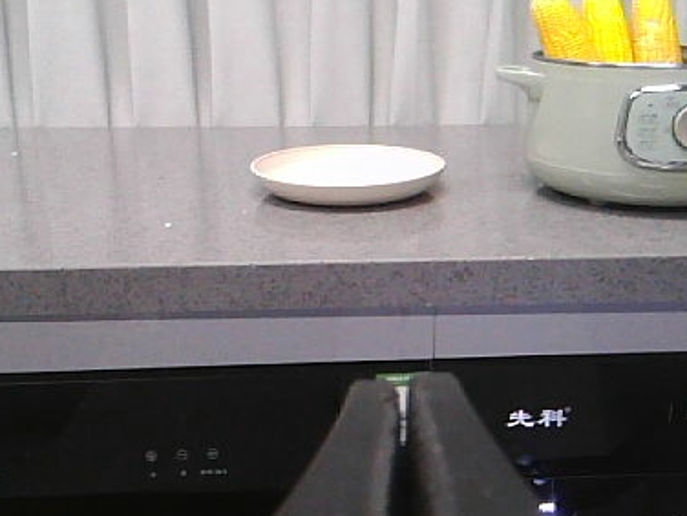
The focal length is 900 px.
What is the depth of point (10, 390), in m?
0.70
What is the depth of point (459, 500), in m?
0.09
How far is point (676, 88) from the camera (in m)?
0.77
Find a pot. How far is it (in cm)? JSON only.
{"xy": [645, 134], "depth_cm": 77.4}
